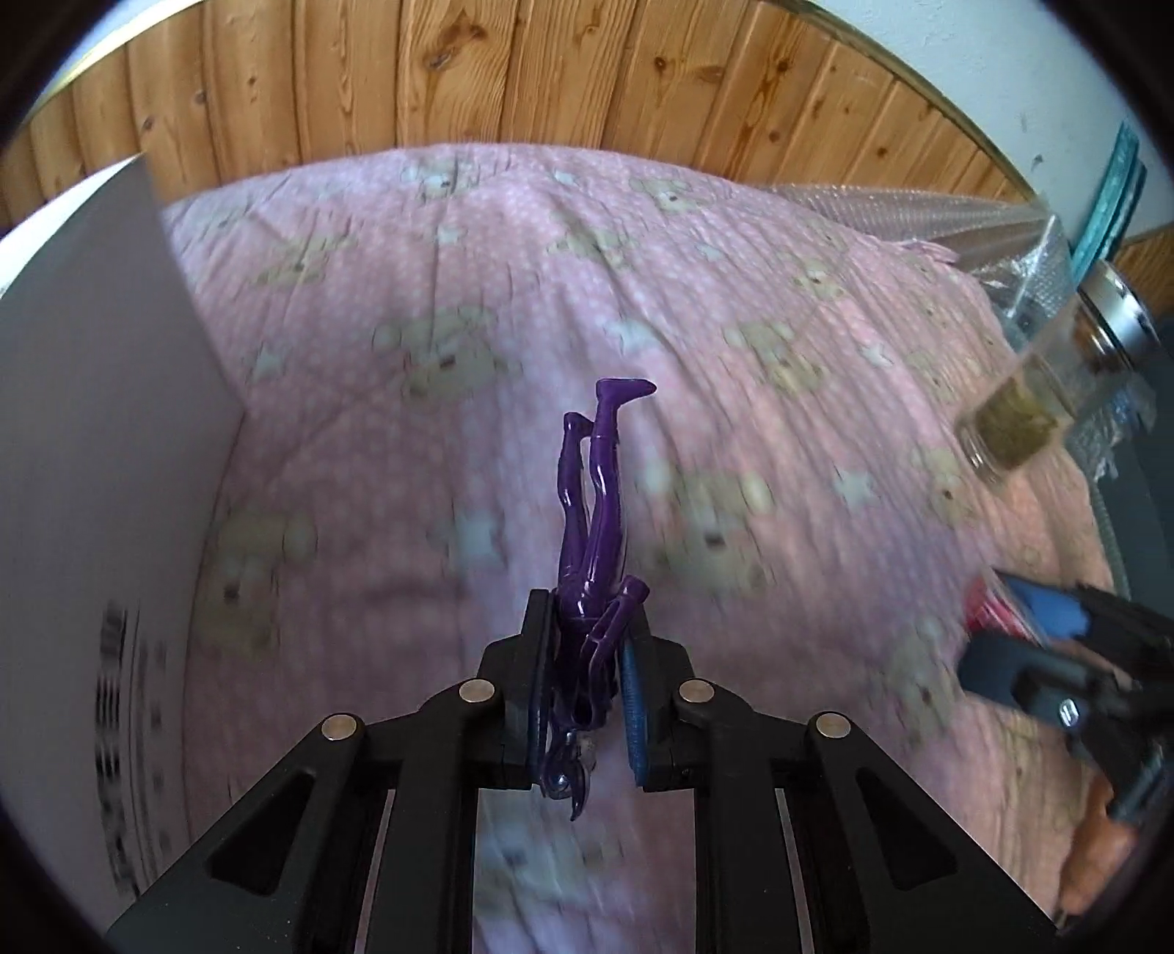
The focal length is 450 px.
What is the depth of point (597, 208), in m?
0.27
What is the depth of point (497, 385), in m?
0.18
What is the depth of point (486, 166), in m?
0.28
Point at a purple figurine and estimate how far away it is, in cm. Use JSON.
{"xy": [596, 604], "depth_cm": 10.9}
